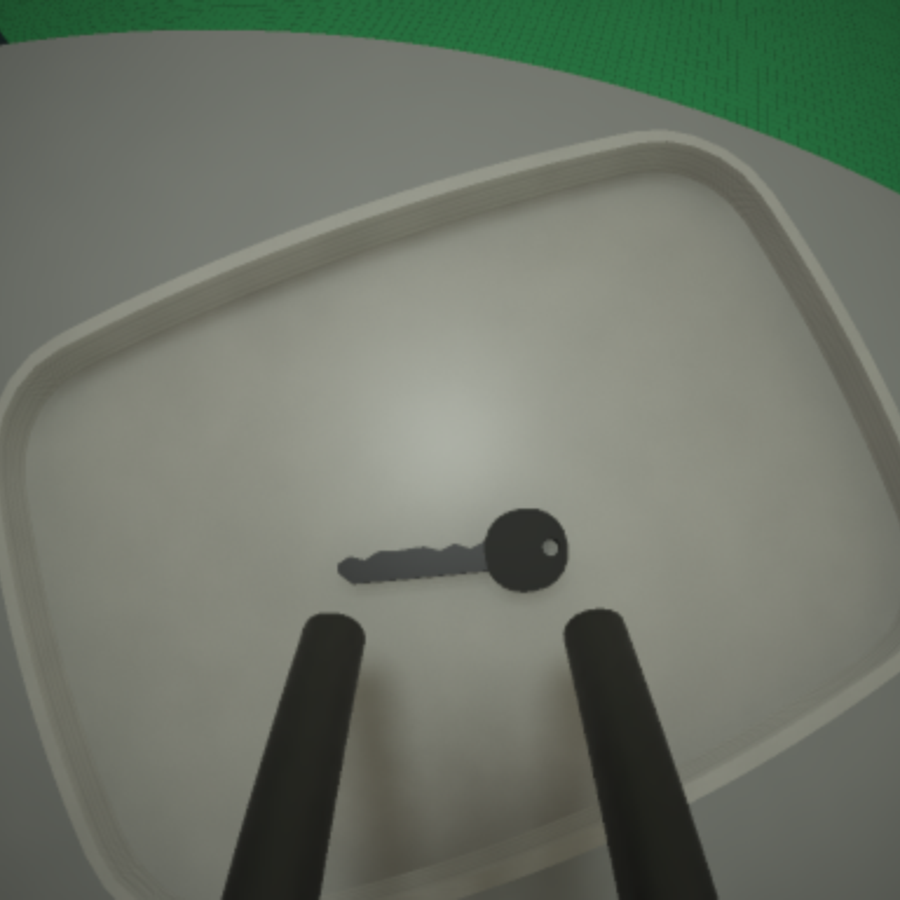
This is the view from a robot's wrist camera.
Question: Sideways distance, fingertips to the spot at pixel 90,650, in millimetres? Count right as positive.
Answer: -98

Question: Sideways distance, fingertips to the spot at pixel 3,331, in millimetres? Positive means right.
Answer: -152

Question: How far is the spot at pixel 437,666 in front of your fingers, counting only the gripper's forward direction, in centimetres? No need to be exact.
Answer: 2

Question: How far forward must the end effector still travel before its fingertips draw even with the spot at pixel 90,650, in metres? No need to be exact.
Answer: 0.02

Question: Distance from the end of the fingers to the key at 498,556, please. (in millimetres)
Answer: 35

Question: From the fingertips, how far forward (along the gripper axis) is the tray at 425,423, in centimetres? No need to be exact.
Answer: 6

